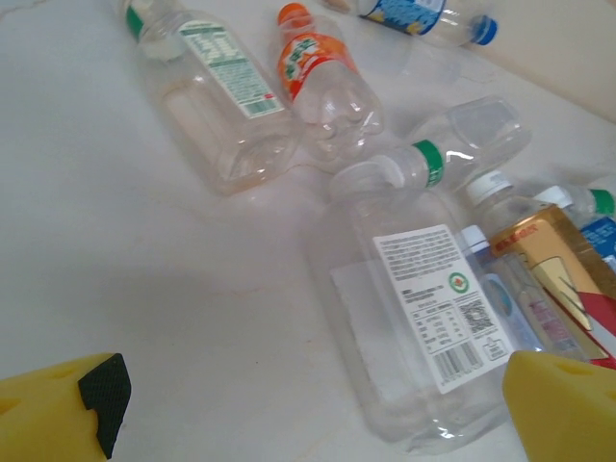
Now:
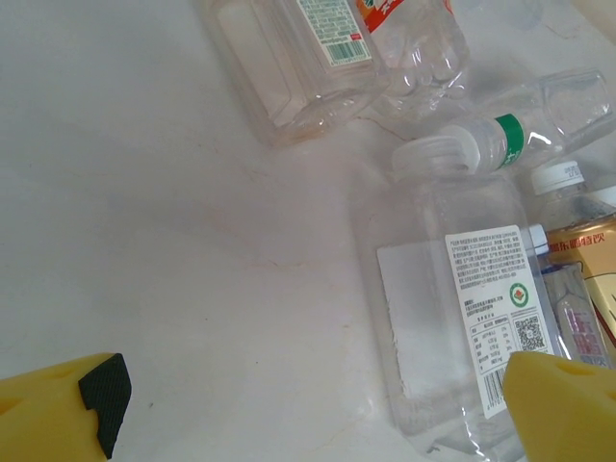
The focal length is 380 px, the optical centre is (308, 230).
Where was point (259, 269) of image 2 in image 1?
[219, 297]
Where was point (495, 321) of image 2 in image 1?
[438, 307]
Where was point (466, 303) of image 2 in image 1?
[403, 292]
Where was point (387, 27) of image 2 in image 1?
[304, 91]
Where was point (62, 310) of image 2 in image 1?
[40, 345]
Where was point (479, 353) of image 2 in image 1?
[425, 335]
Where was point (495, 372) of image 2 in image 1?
[445, 352]
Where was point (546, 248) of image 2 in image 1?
[485, 245]
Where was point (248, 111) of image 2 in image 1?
[199, 171]
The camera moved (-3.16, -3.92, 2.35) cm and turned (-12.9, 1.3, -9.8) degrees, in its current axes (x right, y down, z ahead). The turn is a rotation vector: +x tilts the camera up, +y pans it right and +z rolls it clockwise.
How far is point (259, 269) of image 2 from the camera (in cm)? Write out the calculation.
Same point in image 1: (219, 297)
Lens distortion: small
Corrected for the turn = (219, 297) rotated by (12.9, -1.3, 9.8) degrees = (208, 195)
Disparity in y = 195 - 269 = -74 px
Pixels from centre = 195 - 230 = -35 px
Depth = (focal length · move down - pixels from centre · move ahead) / disparity = (380 · (-3.92) - (-35) · 2.35) / (-74) = (-1489.6 - (-82.25)) / (-74) = -1407.35 / (-74) = 19.0 cm
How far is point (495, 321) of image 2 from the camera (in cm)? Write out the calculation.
Same point in image 1: (438, 307)
Lens distortion: small
Corrected for the turn = (438, 307) rotated by (12.9, -1.3, 9.8) degrees = (418, 240)
Disparity in y = 240 - 321 = -81 px
Pixels from centre = 240 - 230 = 10 px
Depth = (focal length · move down - pixels from centre · move ahead) / disparity = (380 · (-3.92) - 10 · 2.35) / (-81) = (-1489.6 - 23.5) / (-81) = -1513.1 / (-81) = 18.7 cm
